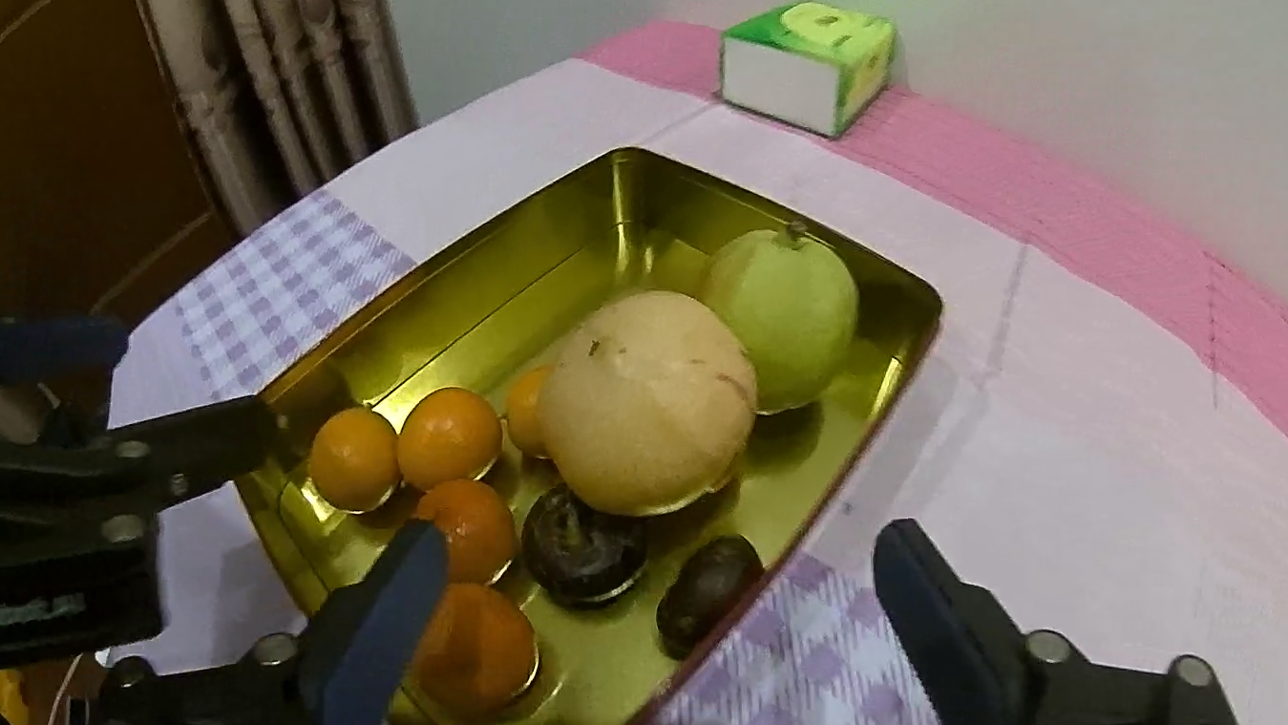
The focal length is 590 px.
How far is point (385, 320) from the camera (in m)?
0.22
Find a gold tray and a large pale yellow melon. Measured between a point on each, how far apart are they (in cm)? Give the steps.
Gold tray: pixel (628, 223), depth ~ 30.8 cm
Large pale yellow melon: pixel (650, 399), depth ~ 15.0 cm
Offset across the image ~ 8.6 cm
Depth offset = 30.8 - 15.0 = 15.8 cm
Straight-line distance = sqrt(offset across the image**2 + depth offset**2) = sqrt(8.6**2 + 15.8**2) = 18.0 cm
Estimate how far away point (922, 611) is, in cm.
8.0
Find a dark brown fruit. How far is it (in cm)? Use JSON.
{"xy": [724, 567], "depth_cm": 16.0}
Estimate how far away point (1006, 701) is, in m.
0.06
